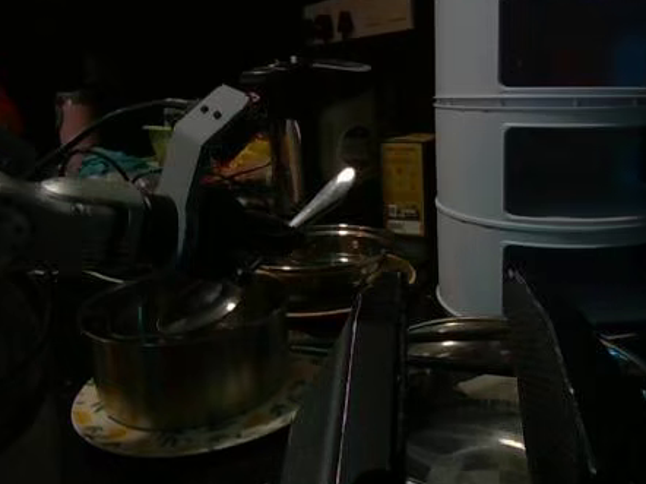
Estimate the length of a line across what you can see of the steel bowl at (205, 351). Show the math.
Real size ≈ 12.8 cm
Endpoints: (94, 356), (287, 348)
Apparent size = √((287 − 94)² + (356 − 348)²) = 193 px
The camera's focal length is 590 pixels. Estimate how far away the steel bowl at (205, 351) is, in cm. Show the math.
Depth = focal length × real size ÷ apparent size = 590 × 12.8 ÷ 193 = 39.1 cm
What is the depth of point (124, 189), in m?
0.39
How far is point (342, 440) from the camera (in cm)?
6.8
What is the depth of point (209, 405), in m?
0.40
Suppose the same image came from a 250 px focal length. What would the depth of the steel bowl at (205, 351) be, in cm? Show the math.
Depth = focal length × real size ÷ apparent size = 250 × 12.8 ÷ 193 = 16.6 cm
